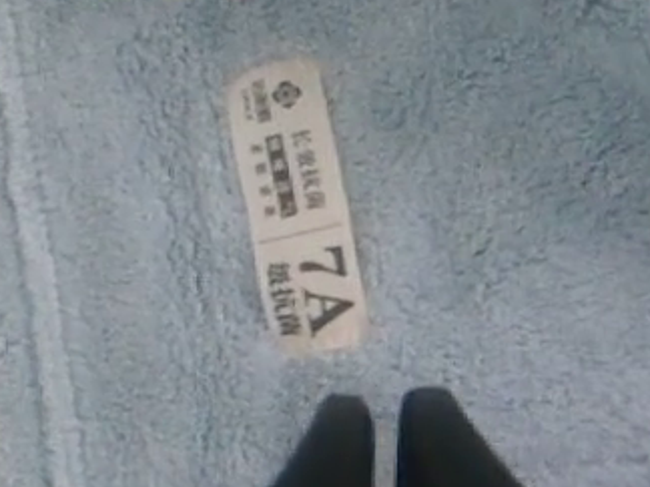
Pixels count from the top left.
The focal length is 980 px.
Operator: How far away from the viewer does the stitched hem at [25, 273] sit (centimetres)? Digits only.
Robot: 20.8
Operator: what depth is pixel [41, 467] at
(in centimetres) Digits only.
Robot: 20.2
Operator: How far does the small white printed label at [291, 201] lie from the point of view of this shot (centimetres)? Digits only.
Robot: 19.5
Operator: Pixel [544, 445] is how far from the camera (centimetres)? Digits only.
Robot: 17.8
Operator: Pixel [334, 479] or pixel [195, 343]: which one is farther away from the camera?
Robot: pixel [195, 343]
